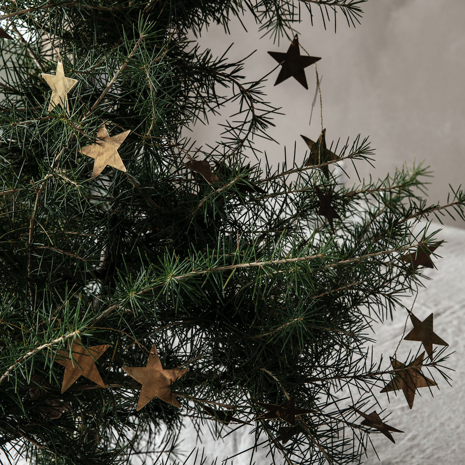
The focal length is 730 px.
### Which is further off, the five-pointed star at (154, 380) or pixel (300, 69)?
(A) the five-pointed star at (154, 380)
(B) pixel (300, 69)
B

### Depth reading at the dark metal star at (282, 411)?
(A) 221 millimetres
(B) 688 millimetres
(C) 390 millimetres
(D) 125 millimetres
B

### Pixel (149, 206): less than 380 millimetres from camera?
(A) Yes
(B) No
B

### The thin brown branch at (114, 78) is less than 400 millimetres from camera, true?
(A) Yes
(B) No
B

